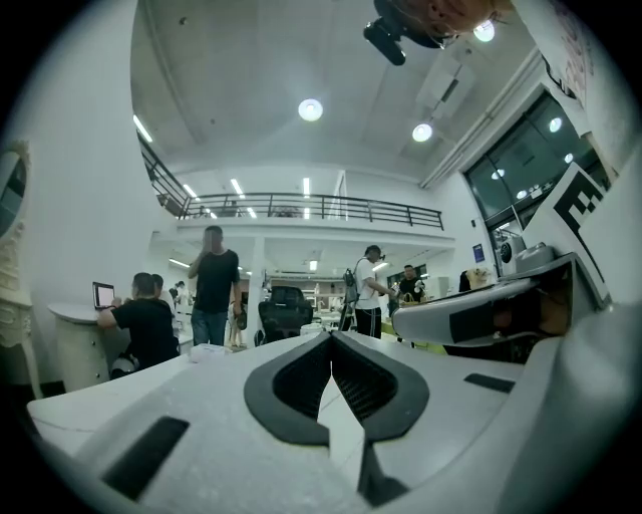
Work out how far point x=301, y=304 is from the camera's viewpoint.
=> 130 centimeters
What's the range from the camera to point x=461, y=284?
=> 338 centimeters
Say the depth of point x=367, y=146.
=> 453 centimeters
